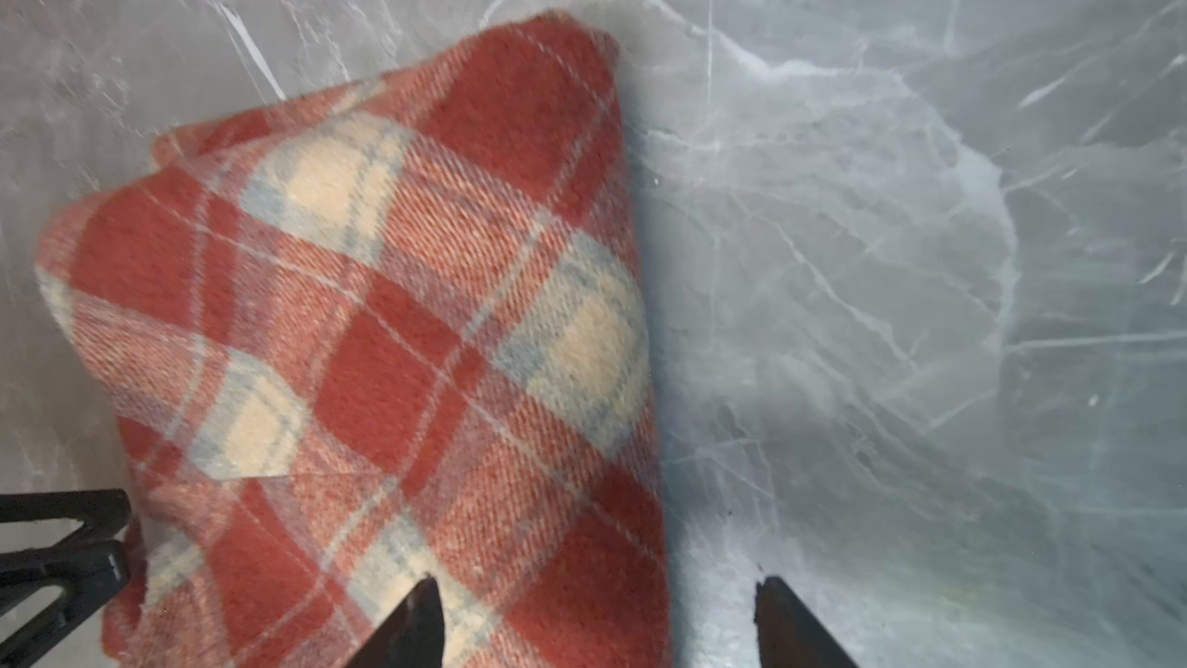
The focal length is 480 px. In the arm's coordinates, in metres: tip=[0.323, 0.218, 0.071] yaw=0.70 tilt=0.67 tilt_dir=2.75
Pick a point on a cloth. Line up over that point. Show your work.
Cloth: pixel (349, 307)
Spot straight below the gripper: (640, 548)
Error right in the image ≈ -0.083 m
Error up in the image ≈ 0.062 m
Image right, in the arm's axes = (cos(yaw), sin(yaw)) = (cos(0.70), sin(0.70)) = (0.765, 0.644)
Image up, in the arm's axes = (-sin(yaw), cos(yaw)) = (-0.644, 0.765)
Move = error right * image right + error up * image up = -0.083 * (0.765, 0.644) + 0.062 * (-0.644, 0.765) = (-0.103, -0.006) m
New position = tip + move = (0.323, 0.218) + (-0.103, -0.006) = (0.220, 0.212) m
Distance to move = sqrt((-0.103)^2 + (-0.006)^2) = 0.103 m
Lined up already (within 0.02 m)? 0.103 >= 0.02, so no
